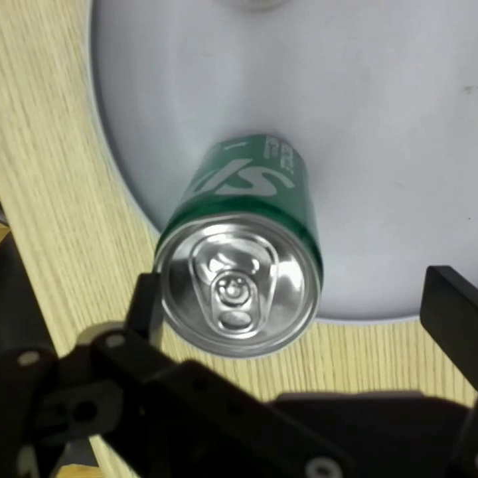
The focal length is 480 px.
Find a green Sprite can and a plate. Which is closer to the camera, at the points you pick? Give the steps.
Green Sprite can: at (238, 263), depth ~ 15.3 cm
Plate: at (441, 101), depth ~ 22.9 cm
Compare the depths: 15.3 < 22.9
Closer to the camera: green Sprite can
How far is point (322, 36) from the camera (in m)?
0.220
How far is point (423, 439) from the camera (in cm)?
8.3
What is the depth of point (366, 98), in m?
0.229
